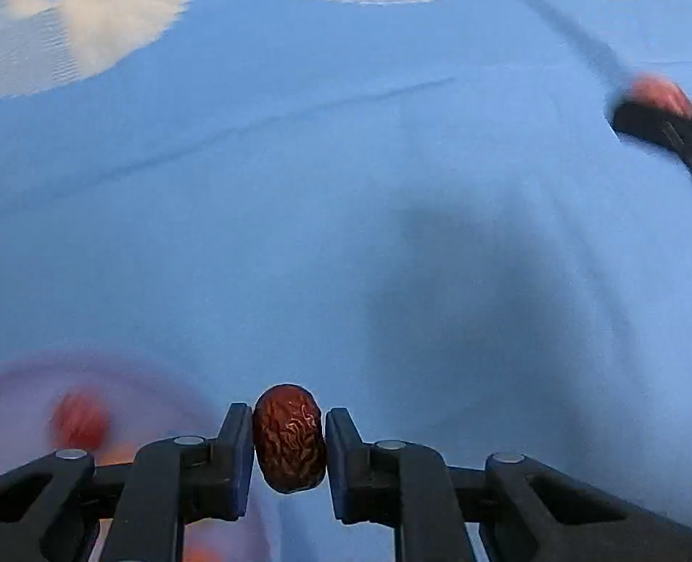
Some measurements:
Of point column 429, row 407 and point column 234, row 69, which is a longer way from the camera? point column 234, row 69
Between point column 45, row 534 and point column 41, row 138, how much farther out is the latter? approximately 26.3 cm
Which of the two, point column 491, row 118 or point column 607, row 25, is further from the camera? point column 607, row 25
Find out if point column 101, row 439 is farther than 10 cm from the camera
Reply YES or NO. YES
